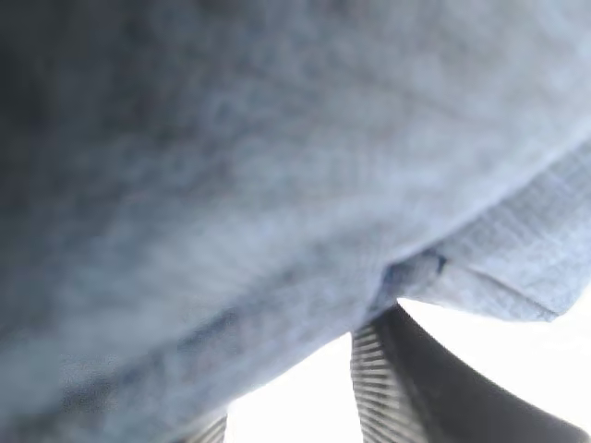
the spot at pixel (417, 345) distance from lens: 0.082 m
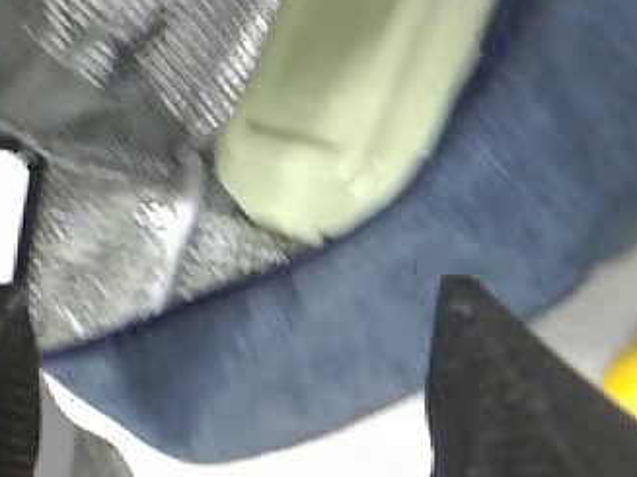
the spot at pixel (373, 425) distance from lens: 0.390 m
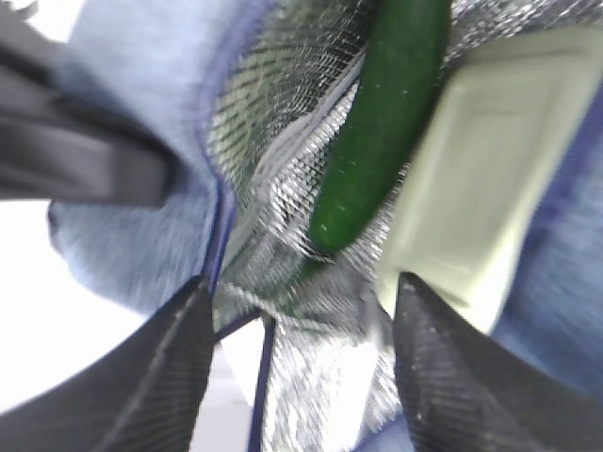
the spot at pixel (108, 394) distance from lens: 0.070 m
